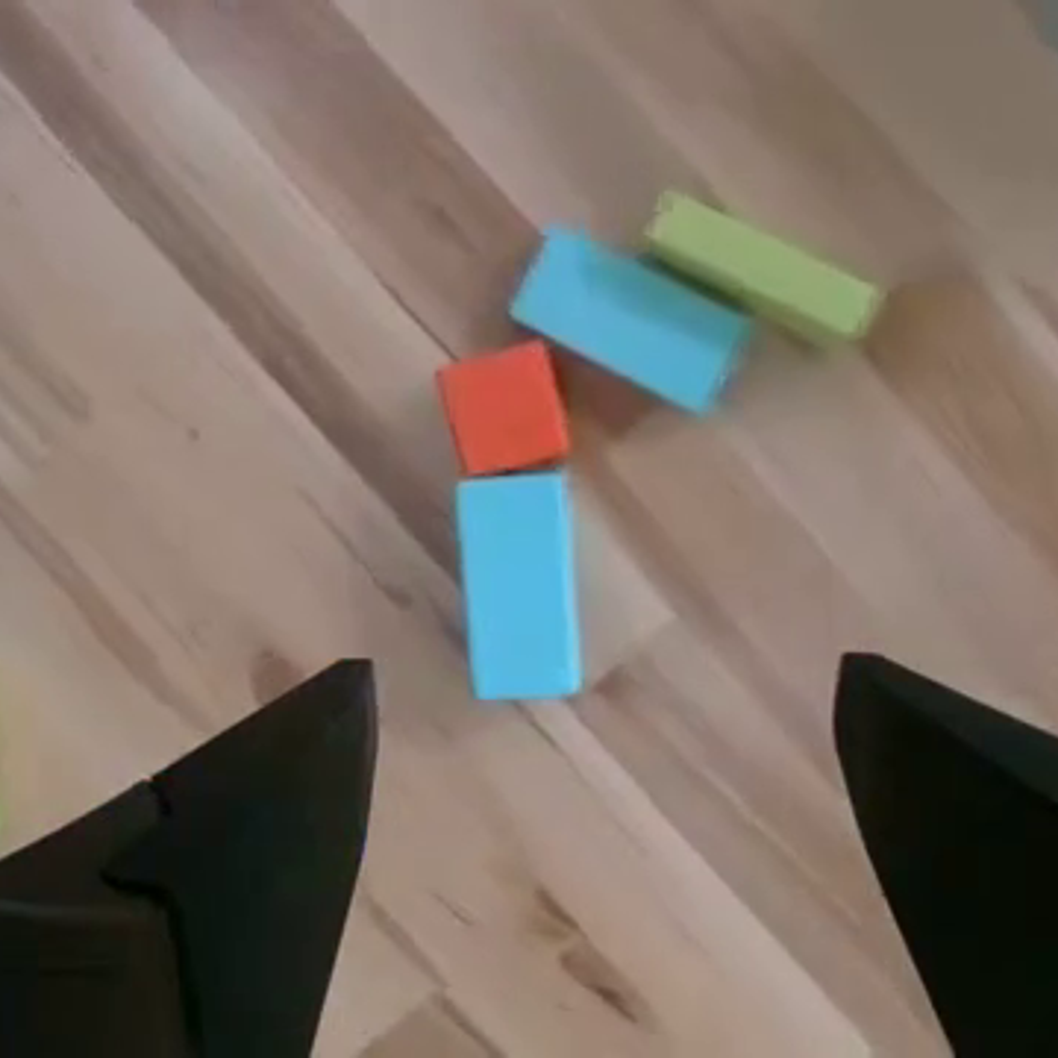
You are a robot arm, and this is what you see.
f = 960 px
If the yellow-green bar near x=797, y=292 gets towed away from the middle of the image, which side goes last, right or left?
left
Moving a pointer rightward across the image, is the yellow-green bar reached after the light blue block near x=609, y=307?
yes
